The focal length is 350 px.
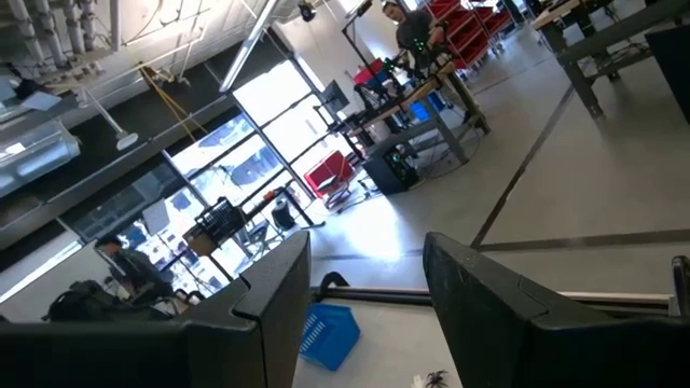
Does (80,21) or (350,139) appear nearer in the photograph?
(80,21)

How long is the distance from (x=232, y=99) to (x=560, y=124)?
380.8 centimetres

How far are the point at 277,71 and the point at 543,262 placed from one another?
4174 mm

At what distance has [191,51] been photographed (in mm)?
4308

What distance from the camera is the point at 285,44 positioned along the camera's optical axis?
15.830 ft

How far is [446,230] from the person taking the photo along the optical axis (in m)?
2.557

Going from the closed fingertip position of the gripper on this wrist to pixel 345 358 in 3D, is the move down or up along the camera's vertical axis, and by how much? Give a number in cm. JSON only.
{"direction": "down", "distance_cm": 28.0}

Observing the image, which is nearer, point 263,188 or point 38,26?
point 38,26

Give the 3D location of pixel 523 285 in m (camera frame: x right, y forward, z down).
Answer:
(0.037, 0.072, 0.019)

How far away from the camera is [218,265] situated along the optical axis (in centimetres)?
407.4

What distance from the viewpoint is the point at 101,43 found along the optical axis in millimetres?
3072

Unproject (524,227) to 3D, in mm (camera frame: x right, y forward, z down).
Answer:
(1070, 2069, 213)

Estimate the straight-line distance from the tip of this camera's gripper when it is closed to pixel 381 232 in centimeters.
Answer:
313.0

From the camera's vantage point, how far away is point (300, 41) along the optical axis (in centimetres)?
465.8

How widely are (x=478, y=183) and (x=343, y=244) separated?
1.416 meters

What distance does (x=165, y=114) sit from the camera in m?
4.402

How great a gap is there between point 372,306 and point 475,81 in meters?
5.020

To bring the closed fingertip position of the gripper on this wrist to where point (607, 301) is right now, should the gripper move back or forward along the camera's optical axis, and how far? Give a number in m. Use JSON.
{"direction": "forward", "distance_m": 0.289}

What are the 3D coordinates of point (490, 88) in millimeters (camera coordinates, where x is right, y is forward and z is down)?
(2007, 4800, -1414)

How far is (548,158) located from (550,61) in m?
2.402

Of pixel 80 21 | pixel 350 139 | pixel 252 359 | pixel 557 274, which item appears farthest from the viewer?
pixel 350 139

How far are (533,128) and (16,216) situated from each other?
5.258m

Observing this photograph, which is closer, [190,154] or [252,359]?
[252,359]

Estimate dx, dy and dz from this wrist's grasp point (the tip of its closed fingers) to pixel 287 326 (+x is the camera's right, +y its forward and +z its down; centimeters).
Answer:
(-2.3, -3.4, 1.0)

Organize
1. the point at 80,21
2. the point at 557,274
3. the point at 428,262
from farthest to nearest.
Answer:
the point at 80,21 → the point at 557,274 → the point at 428,262

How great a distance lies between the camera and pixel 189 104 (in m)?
4.518

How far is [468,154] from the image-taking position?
11.507ft
